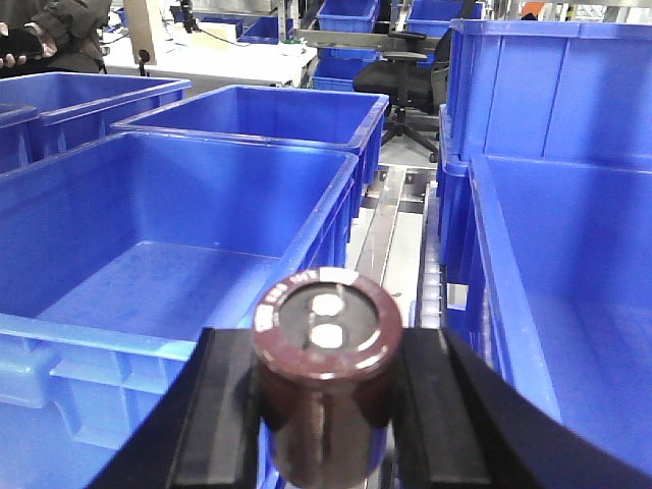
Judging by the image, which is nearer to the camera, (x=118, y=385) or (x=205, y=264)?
(x=118, y=385)

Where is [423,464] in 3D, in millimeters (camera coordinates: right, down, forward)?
(15, 37, 79)

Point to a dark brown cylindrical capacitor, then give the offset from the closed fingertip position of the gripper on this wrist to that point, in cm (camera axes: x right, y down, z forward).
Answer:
(326, 330), offset (0.0, -1.0, -2.2)

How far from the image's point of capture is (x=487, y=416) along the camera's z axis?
10.2cm

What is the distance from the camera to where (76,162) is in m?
0.560

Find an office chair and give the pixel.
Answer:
[408,71]

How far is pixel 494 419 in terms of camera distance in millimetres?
99

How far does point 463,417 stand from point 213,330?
0.057 meters

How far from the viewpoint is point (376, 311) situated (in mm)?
102

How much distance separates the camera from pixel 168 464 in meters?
0.089

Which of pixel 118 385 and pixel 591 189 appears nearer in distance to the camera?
pixel 118 385

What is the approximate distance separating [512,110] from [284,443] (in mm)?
534

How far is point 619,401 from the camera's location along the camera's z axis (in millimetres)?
457

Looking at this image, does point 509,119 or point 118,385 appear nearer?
point 118,385

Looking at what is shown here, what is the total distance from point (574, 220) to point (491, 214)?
21.7 centimetres

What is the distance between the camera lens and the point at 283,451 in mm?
106

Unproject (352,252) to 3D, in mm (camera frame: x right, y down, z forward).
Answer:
(41, 38, 791)

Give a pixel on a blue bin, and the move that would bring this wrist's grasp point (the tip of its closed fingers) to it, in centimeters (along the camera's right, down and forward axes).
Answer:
(123, 204), offset (-26.4, -6.1, 53.2)

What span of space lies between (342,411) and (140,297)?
0.531m

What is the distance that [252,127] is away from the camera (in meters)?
1.053
